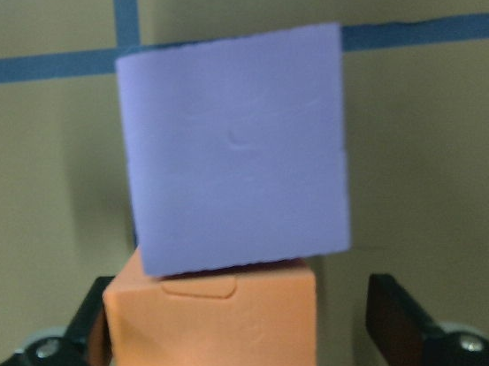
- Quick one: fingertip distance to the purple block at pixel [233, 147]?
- 2.7 inches
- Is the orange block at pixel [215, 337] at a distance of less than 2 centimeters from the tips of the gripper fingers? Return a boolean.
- false
